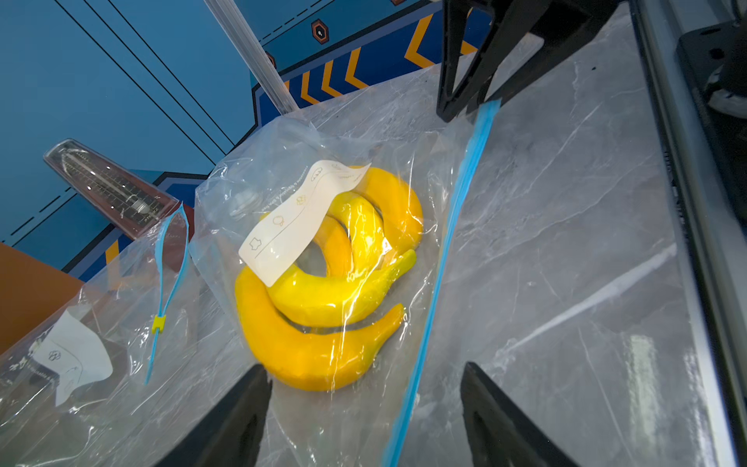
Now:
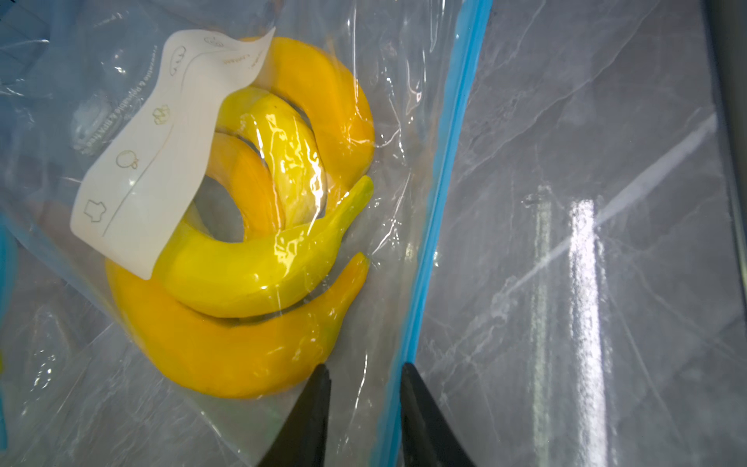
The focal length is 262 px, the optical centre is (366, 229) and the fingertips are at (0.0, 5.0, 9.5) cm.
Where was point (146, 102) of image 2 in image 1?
[295, 192]
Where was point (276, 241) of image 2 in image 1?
[348, 276]
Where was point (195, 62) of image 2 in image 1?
[325, 176]
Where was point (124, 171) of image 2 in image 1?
[275, 226]
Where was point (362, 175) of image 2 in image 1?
[410, 248]
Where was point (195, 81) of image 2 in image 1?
[322, 185]
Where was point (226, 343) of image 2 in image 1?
[301, 338]
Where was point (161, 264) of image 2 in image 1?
[279, 280]
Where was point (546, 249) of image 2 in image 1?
[541, 322]
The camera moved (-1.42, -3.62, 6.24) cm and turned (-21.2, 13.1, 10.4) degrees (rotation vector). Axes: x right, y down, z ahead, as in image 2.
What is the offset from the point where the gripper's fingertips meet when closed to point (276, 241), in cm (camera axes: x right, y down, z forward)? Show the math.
In image 1: (348, 276)
Lens distortion: small
Without the rotation = (348, 276) rotated by (21.2, -13.1, -10.4) degrees = (286, 186)
Disparity in y = 186 − 241 = -55 px
Pixels from centre = 186 − 229 = -43 px
Depth = (focal length × move down − pixels from centre × move ahead) ÷ disparity = (262 × (-3.62) − (-43) × 6.24) ÷ (-55) = (-948.44 − (-268.32)) ÷ (-55) = -680.12 ÷ (-55) = 12.4 cm
Right of the camera = (x − centre x) × depth ÷ focal length = (276 − 366) × 12.4 ÷ 262 = -4.3 cm
Down from the camera = (y − centre y) × depth ÷ focal length = (241 − 229) × 12.4 ÷ 262 = 0.6 cm
From the fingertips = (right, down, depth) − fingertips = (-4.3, 0.6, 12.4) − (0.0, 5.0, 9.5) = (-4.3, -4.4, 2.9) cm
If I closed now, would that point be between the fingertips? no
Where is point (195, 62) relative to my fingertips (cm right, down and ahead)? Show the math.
In image 1: (325, 176)
Lens distortion: small, but non-square pixels can throw off triangulation
Depth ≈ 13.5 cm
Right of the camera ≈ -8.8 cm
Down from the camera ≈ -8.1 cm
From the fingertips = (right, down, depth) − fingertips = (-8.8, -8.1, 13.5) − (0.0, 5.0, 9.5) = (-8.8, -13.1, 4.0) cm
If I closed now, would that point be between the fingertips? no
